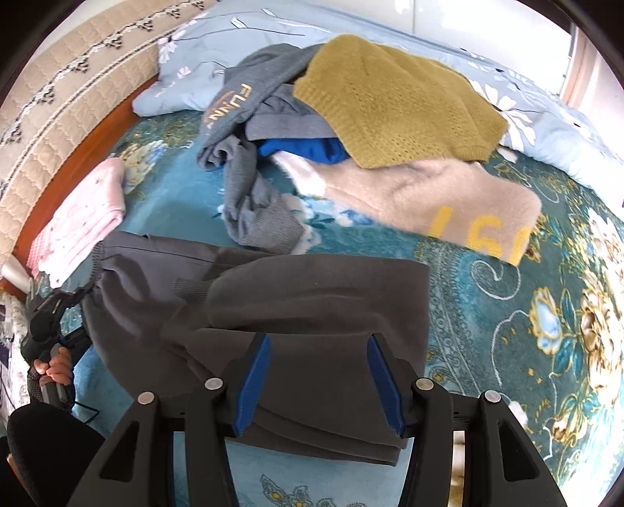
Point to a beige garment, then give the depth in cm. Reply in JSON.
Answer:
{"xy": [437, 199], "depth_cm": 25.0}

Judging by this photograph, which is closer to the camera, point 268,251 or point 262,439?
point 262,439

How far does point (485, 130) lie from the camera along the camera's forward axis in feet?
0.96

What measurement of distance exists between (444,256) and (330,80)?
0.27m

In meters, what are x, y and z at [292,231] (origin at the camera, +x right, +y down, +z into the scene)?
(-0.027, -0.050, 0.279)

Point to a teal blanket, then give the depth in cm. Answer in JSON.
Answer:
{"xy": [507, 304], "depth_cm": 21.1}

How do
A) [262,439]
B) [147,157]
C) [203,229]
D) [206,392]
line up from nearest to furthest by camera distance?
[206,392] → [262,439] → [203,229] → [147,157]

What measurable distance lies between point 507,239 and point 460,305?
10.9 centimetres

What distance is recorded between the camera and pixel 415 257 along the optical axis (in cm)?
25.1

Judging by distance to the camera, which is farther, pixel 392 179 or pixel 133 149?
pixel 133 149

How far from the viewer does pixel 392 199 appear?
0.26 m

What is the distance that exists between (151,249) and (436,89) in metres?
0.49

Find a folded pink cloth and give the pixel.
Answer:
(90, 218)

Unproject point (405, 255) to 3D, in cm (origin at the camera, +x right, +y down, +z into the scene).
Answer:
(10.1, -2.0, 25.4)

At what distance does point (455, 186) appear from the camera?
245 mm

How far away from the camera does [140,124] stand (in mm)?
569

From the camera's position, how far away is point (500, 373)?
0.18 metres

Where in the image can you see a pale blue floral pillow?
(202,65)

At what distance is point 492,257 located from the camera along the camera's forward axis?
0.24 metres

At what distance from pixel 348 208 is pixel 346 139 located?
0.306ft

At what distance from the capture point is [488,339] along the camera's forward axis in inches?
7.86
